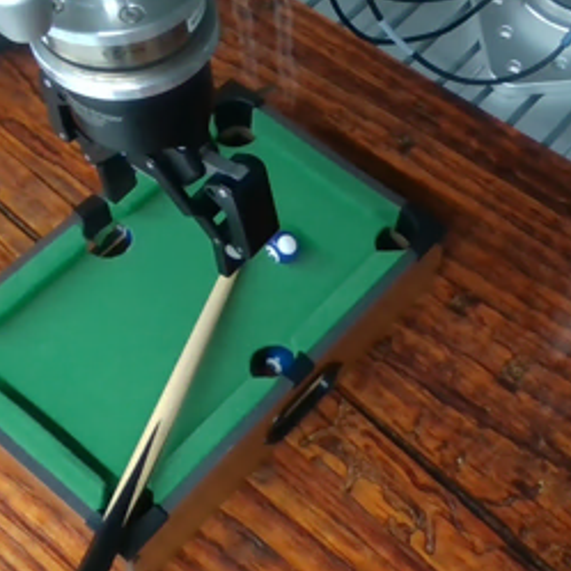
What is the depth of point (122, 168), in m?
0.646
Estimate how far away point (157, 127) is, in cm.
52.0
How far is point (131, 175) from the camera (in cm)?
65.8
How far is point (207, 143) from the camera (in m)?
0.555
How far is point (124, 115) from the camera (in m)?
0.509
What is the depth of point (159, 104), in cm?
50.9
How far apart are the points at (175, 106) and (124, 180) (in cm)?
15.1
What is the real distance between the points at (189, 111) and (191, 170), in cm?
3.8
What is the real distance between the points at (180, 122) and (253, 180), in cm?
4.9
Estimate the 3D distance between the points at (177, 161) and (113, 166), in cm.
10.0
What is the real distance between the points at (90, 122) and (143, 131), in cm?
2.7
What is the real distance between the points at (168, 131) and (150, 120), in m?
0.014
